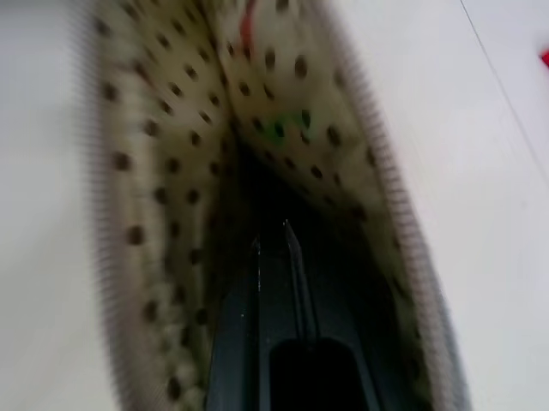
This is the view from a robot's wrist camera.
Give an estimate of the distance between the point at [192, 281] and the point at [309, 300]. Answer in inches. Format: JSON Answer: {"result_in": 0.9}
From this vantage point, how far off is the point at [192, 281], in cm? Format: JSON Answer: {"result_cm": 6.8}
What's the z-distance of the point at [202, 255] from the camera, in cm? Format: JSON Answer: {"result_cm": 7.2}
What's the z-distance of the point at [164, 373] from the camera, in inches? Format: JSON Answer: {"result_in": 2.4}
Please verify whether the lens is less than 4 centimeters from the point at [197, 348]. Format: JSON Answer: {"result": false}
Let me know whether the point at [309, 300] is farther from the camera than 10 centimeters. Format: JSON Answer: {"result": false}
